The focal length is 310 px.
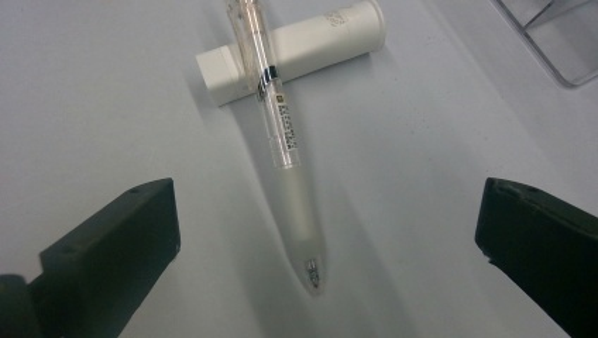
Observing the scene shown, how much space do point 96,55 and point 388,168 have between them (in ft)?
0.527

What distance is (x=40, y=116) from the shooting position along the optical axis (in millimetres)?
148

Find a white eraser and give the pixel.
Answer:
(318, 42)

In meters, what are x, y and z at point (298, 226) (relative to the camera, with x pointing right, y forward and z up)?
(0.000, 0.140, -0.026)

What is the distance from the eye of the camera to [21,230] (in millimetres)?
134

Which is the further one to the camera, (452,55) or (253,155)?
(452,55)

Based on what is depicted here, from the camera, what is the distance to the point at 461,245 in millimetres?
142

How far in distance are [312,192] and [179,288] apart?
7.1 centimetres

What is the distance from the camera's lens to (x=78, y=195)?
139 millimetres

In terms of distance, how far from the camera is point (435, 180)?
149mm

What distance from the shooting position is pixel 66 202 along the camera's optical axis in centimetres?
13.8

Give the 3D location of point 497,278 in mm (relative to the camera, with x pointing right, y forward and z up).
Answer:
(90, 138, -50)

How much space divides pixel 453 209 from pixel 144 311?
0.145 m

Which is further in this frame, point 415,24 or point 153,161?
point 415,24

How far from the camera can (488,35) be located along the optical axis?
0.175m

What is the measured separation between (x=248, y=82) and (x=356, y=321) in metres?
0.117

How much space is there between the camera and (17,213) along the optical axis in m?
0.135

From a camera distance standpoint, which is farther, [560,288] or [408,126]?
[408,126]
